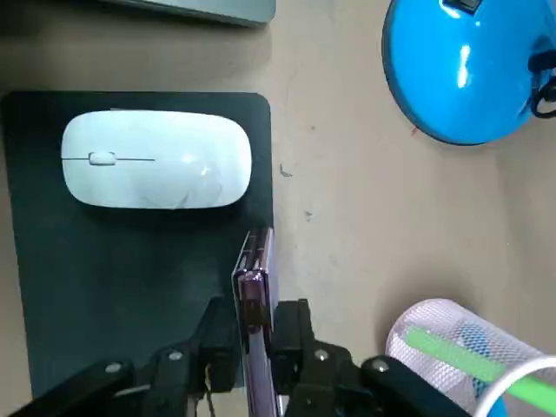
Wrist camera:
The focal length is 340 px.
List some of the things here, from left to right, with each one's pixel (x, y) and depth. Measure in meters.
- black mouse pad: [95, 284]; 0.219 m
- white computer mouse: [131, 159]; 0.193 m
- white mesh pen holder: [479, 366]; 0.192 m
- green plastic stick: [534, 391]; 0.188 m

